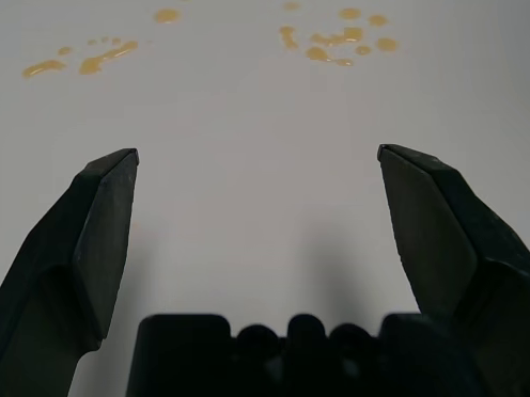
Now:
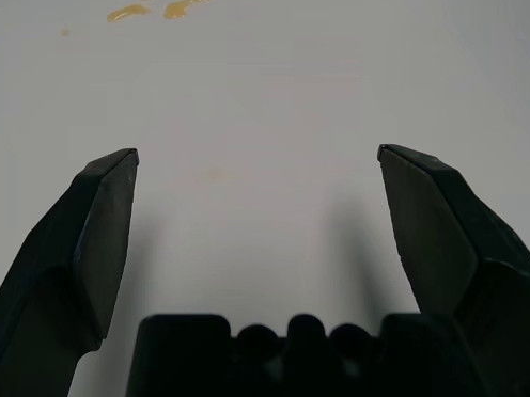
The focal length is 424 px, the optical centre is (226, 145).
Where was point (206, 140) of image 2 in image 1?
[139, 187]
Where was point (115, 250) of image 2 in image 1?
on the gripper
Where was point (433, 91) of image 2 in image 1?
[350, 136]
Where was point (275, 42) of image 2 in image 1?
[207, 88]
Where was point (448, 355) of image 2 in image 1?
on the gripper
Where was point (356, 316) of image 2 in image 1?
hidden
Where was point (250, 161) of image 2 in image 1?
[182, 207]
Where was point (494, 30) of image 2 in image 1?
[402, 79]
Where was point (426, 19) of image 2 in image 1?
[345, 68]
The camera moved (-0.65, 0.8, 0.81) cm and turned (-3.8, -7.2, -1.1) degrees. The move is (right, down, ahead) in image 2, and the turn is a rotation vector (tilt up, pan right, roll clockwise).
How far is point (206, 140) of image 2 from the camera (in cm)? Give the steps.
In image 1: (139, 187)
Lens distortion: small
Without the rotation = (139, 187) rotated by (3.8, 7.2, 1.1) degrees = (193, 157)
Disparity in y = 157 - 140 = 17 px
Pixels from centre = 157 - 145 = 12 px
Depth = (focal length · move down - pixels from centre · move ahead) / disparity = (424 · 0.8 - 12 · 0.81) / 17 = (339.2 - 9.72) / 17 = 329.48 / 17 = 19.4 cm
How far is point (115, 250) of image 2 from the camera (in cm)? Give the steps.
In image 1: it moves with the camera, so can't triangulate
Estimated depth ≈ 10.3 cm
